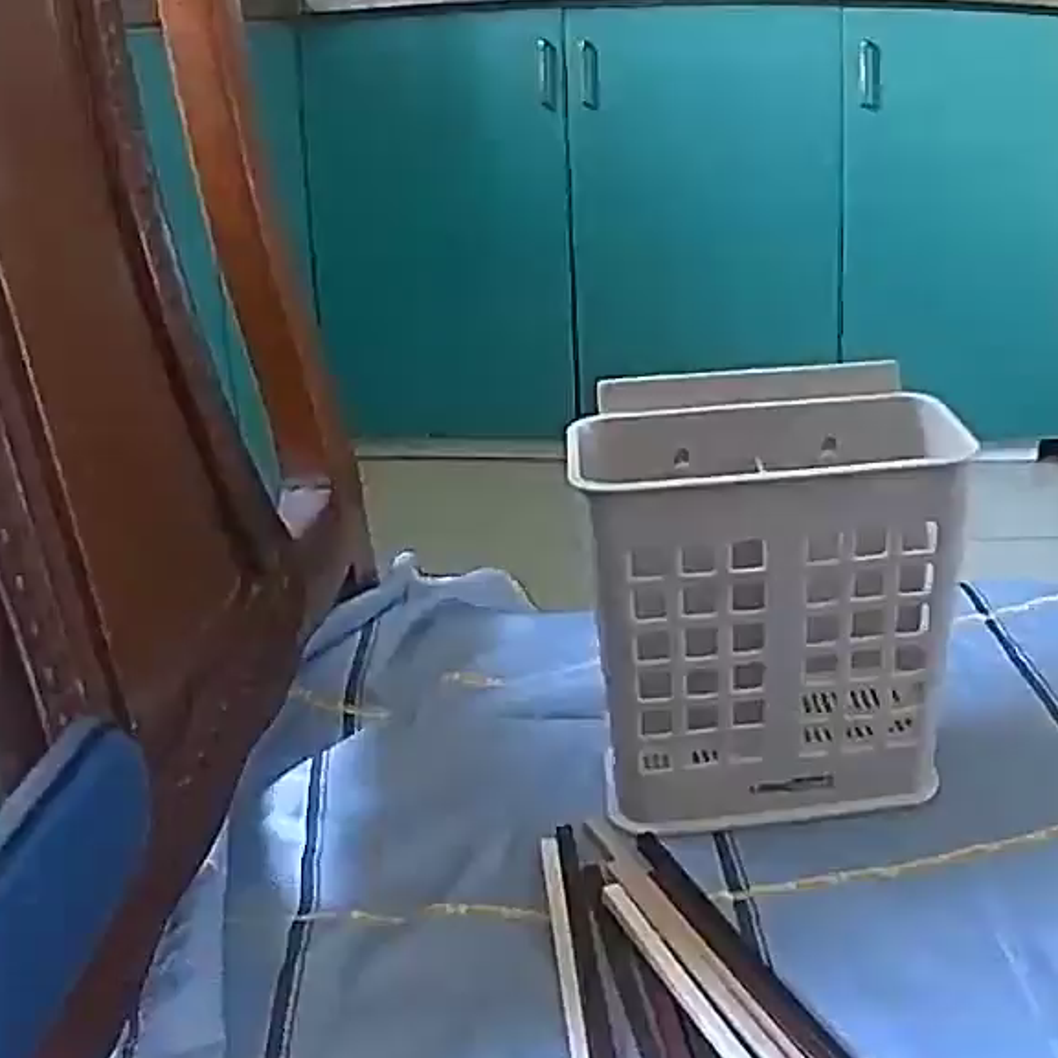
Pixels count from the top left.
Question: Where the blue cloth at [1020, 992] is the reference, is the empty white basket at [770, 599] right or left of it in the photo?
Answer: left

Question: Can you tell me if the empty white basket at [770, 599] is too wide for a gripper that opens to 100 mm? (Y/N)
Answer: Y

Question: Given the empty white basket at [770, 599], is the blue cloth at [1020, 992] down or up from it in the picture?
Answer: down

